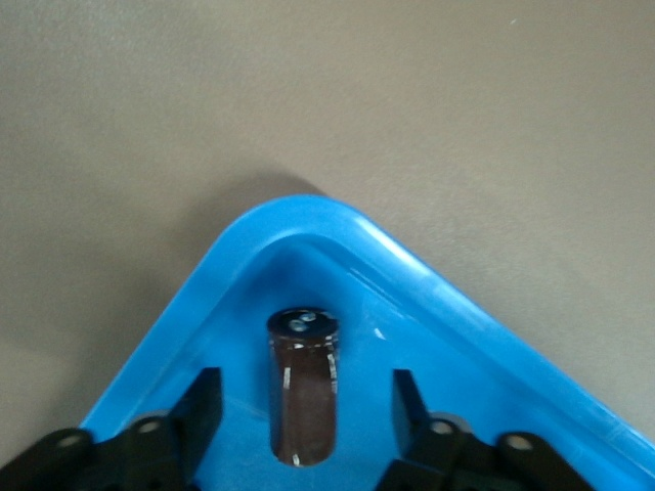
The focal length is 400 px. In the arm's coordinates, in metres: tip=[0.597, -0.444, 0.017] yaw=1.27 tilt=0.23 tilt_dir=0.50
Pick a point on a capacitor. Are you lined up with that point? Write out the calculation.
Capacitor: at (303, 388)
Where the gripper would land: (305, 399)
Error right in the picture ≈ -0.002 m
Error up in the picture ≈ 0.011 m
Picture right, in the arm's axes = (cos(yaw), sin(yaw)) = (cos(1.27), sin(1.27)) = (0.296, 0.955)
Picture up, in the arm's axes = (-sin(yaw), cos(yaw)) = (-0.955, 0.296)
Move = error right × picture right + error up × picture up = -0.002 × (0.296, 0.955) + 0.011 × (-0.955, 0.296) = (-0.011, 0.001) m
Goal = tip + move = (0.597, -0.444) + (-0.011, 0.001) = (0.586, -0.443) m
Length of the move = √((-0.011)² + 0.001²) = 0.011 m
Lined up (within 0.02 m)? 0.011 < 0.02, so yes
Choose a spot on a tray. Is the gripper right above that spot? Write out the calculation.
Tray: at (430, 281)
Where the gripper would land: (305, 399)
Error right in the picture ≈ 0.047 m
Error up in the picture ≈ 0.052 m
Picture right, in the arm's axes = (cos(yaw), sin(yaw)) = (cos(1.27), sin(1.27)) = (0.296, 0.955)
Picture up, in the arm's axes = (-sin(yaw), cos(yaw)) = (-0.955, 0.296)
Move = error right × picture right + error up × picture up = 0.047 × (0.296, 0.955) + 0.052 × (-0.955, 0.296) = (-0.036, 0.060) m
Goal = tip + move = (0.597, -0.444) + (-0.036, 0.060) = (0.561, -0.384) m
Length of the move = √((-0.036)² + 0.060²) = 0.070 m
Lined up (within 0.02 m)? 0.070 ≥ 0.02, so no
